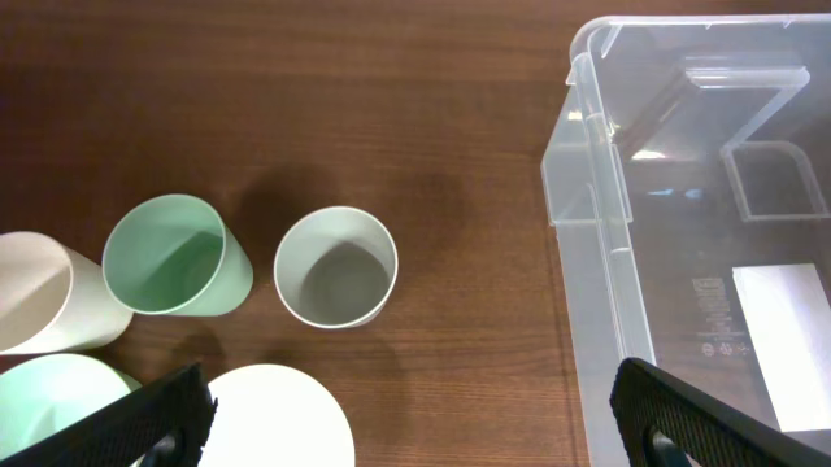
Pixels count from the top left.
Q: What's the lateral misalignment of the green cup seen at (177,265) relative to the jaws? Report lengths in centimetres. Use signs: + is right.
A: -18.7
Q: Is the tool tip left of the white cup seen at (335,261)? Yes or no?
A: no
Q: In this image, how far are the gripper's fingertips from the container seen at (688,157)? Report lengths in centimetres.
A: 39.6
Q: would 10 cm of forward travel leave the gripper short of the green cup seen at (177,265)
Yes or no?
A: yes
